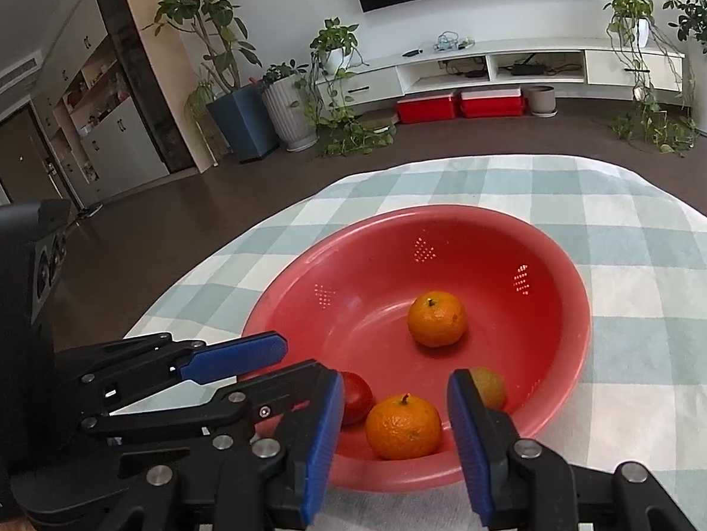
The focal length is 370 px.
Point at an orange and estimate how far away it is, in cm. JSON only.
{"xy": [436, 315], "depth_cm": 22.0}
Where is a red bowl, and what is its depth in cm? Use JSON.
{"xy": [339, 305], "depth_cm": 26.3}
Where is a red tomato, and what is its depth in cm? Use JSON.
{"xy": [359, 399], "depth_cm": 20.1}
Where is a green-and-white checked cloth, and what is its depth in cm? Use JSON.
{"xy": [705, 329], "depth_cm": 17.8}
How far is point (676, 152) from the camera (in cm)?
119.4
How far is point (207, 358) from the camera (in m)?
0.17
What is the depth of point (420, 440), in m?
0.16
